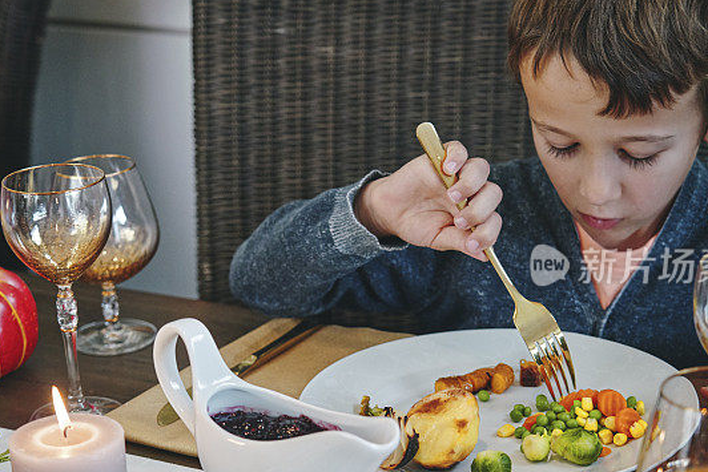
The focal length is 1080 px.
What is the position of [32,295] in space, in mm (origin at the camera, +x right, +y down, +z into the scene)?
(-387, 72, 1278)

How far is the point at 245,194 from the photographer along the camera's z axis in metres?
1.67

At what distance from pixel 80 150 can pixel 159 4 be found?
494mm

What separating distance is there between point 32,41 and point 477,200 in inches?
45.7

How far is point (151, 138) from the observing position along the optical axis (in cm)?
269

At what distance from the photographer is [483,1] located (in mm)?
1526

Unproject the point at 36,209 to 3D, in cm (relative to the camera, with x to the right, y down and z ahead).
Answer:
(-29, -2, 97)

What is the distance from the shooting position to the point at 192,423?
0.82 m

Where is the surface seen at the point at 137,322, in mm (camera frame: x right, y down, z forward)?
(-261, 105, 1289)

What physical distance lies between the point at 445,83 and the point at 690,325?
1.59 feet

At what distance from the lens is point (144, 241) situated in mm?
1271

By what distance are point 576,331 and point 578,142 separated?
0.29 meters

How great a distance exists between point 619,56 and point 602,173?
0.13 metres

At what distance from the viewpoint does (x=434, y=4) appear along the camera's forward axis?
5.09ft

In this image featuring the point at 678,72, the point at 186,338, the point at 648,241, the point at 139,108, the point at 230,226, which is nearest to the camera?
the point at 186,338

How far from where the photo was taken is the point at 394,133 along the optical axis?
1.60m

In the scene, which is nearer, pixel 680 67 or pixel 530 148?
pixel 680 67

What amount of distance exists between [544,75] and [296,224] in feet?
1.19

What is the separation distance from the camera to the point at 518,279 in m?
1.41

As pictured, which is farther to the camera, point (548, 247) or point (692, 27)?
point (548, 247)

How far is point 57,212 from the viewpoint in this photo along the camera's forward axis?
3.19ft

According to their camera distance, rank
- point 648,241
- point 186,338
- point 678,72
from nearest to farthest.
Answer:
point 186,338
point 678,72
point 648,241

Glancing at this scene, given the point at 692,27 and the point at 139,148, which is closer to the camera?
the point at 692,27
